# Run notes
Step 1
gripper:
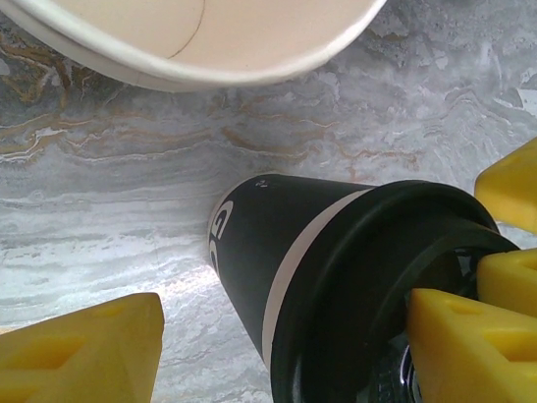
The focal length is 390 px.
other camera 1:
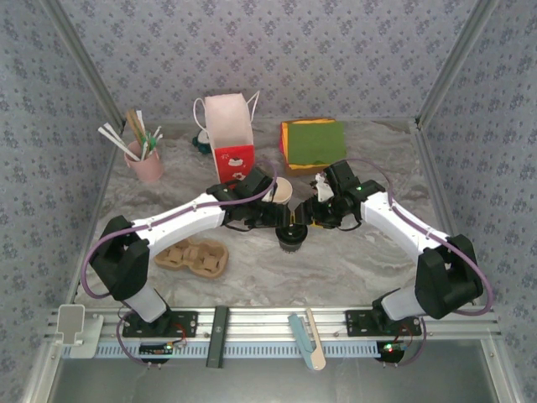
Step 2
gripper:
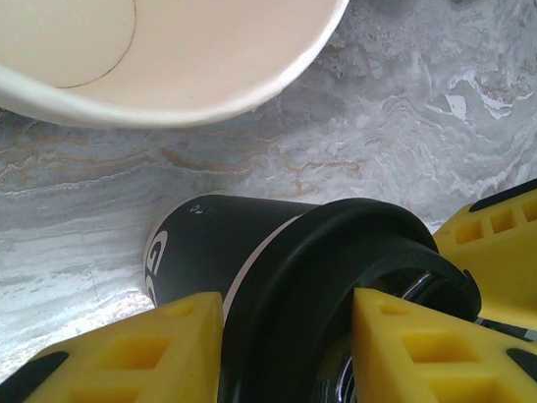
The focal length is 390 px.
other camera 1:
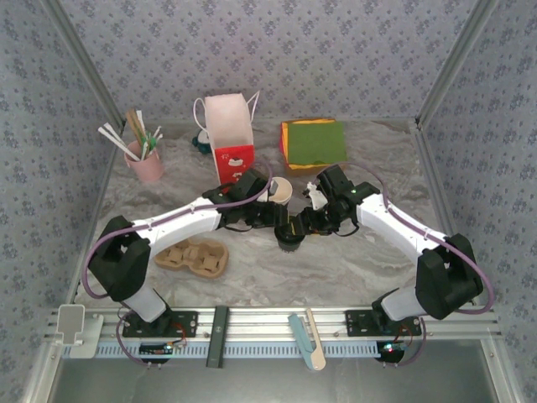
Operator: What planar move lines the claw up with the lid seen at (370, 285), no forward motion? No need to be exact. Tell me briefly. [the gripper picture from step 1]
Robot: 2 cm right and 1 cm up should do it.
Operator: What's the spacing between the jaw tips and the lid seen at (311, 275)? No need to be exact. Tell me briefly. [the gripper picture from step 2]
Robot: About 1 cm.
